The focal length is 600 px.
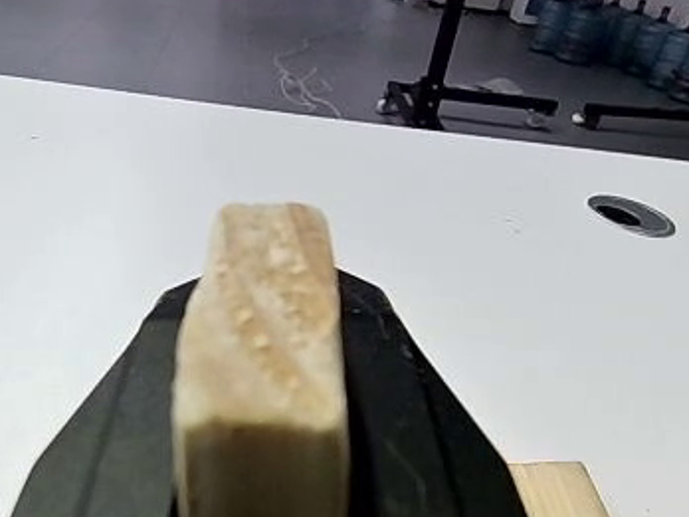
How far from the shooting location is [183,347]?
6.1cm

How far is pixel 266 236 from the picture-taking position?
0.257ft

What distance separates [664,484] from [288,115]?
370 millimetres

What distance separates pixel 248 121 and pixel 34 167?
0.574 feet

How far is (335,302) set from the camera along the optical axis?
69 mm

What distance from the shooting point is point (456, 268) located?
35.1 centimetres

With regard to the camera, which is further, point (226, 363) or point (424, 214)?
point (424, 214)

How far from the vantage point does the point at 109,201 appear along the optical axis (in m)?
0.339

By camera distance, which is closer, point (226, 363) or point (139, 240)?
point (226, 363)

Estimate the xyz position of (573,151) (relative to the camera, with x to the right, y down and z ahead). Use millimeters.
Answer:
(200, -95, 549)

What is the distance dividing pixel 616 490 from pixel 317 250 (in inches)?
8.40

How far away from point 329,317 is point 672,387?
0.285m

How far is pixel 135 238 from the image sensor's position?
0.314 meters

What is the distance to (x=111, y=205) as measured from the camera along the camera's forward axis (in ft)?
1.108

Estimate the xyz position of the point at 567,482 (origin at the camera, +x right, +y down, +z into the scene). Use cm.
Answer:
(7.1, 7.2, 20.6)

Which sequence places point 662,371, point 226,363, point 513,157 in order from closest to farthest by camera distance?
point 226,363, point 662,371, point 513,157

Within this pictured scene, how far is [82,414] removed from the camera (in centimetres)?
6.4

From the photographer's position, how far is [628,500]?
238 millimetres

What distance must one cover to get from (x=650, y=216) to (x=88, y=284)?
15.39 inches

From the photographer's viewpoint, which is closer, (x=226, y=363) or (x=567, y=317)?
(x=226, y=363)

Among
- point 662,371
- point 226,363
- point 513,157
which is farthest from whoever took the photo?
point 513,157

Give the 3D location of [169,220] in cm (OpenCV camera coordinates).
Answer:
(-10.1, -2.1, 33.5)
